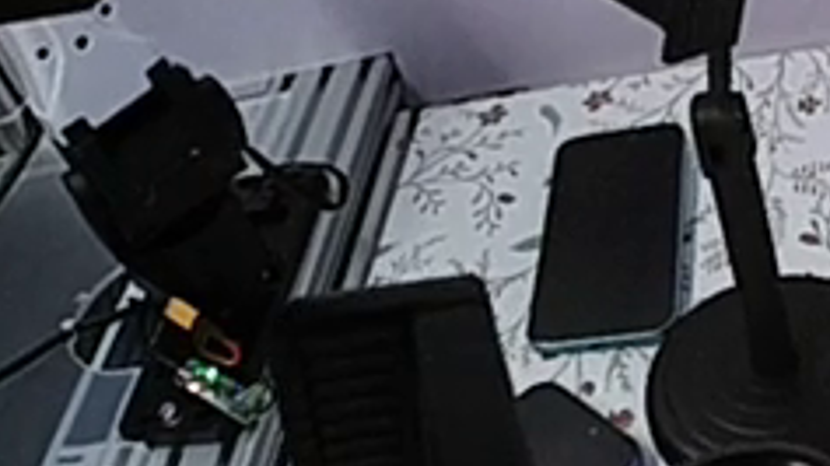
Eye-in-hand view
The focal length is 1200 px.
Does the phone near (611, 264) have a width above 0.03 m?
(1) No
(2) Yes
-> 2
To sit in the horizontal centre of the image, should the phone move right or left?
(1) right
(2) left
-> 2
